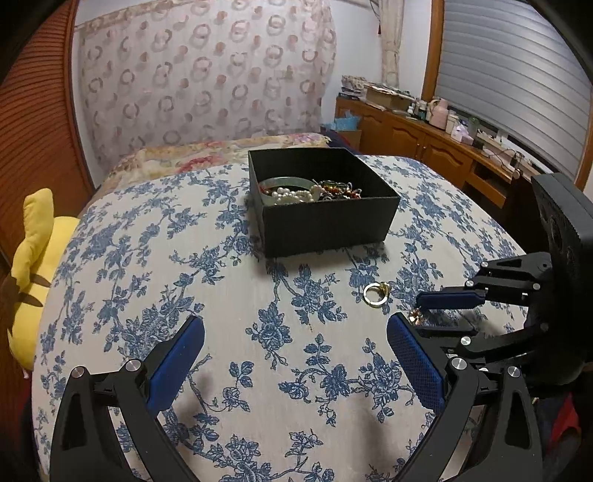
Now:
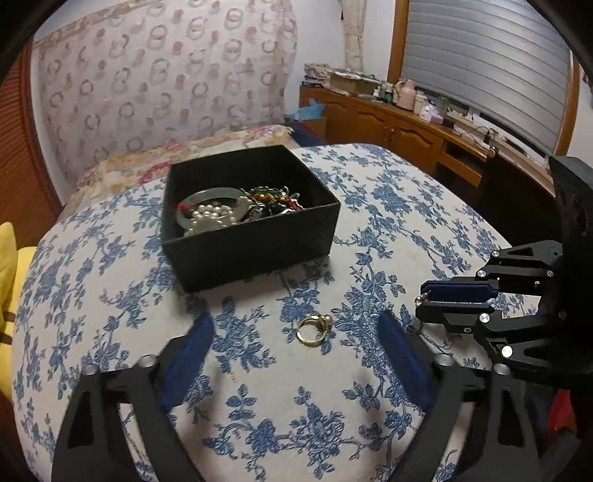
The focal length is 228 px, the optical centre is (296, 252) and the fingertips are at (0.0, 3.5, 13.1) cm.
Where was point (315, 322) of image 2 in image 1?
[377, 289]
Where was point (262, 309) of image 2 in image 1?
[334, 275]
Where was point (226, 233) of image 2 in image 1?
[311, 207]
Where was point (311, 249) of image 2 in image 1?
[371, 234]
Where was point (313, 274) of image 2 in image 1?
[372, 254]
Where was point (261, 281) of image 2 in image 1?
[331, 255]
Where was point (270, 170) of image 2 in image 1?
[330, 169]
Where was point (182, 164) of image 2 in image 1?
[256, 151]
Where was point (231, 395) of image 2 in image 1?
[308, 343]
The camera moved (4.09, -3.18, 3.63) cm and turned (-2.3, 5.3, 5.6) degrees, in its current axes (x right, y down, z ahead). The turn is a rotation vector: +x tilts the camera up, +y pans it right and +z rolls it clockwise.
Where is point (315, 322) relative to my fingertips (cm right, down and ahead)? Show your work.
Match in image 1: (377, 289)
Lens distortion: small
Corrected for the turn = (377, 289) rotated by (2.3, -5.3, -5.6) degrees = (356, 272)
Disparity in y = 272 - 322 = -50 px
Pixels from centre = 272 - 252 = 20 px
Depth = (focal length * move down - pixels from centre * move ahead) / disparity = (228 * (-3.18) - 20 * 3.63) / (-50) = (-725.04 - 72.6) / (-50) = -797.64 / (-50) = 16.0 cm
Right of the camera: about 1.4 cm
Down from the camera: about 5.1 cm
From the fingertips = (right, down, depth) - fingertips = (1.4, 5.1, 16.0) - (0.0, 3.5, 13.1) = (1.4, 1.6, 2.9) cm
Would closing now pinch that exact spot? no
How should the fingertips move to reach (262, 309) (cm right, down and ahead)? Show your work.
Match in image 1: (334, 275)
Lens distortion: small
Corrected for the turn = (334, 275) rotated by (2.3, -5.3, -5.6) degrees = (314, 263)
Disparity in x = 314 - 262 = 52 px
Pixels from centre = 314 - 296 = 18 px
Depth = (focal length * move right - pixels from centre * move ahead) / disparity = (228 * 4.09 - 18 * 3.63) / 52 = (932.52 - 65.34) / 52 = 867.18 / 52 = 16.7 cm
Right of the camera = (x - centre x) * depth / focal length = (262 - 296) * 16.7 / 228 = -2.5 cm
Down from the camera = (y - centre y) * depth / focal length = (309 - 252) * 16.7 / 228 = 4.2 cm
From the fingertips = (right, down, depth) - fingertips = (-2.5, 4.2, 16.7) - (0.0, 3.5, 13.1) = (-2.5, 0.7, 3.6) cm
Would closing now pinch that exact spot? no
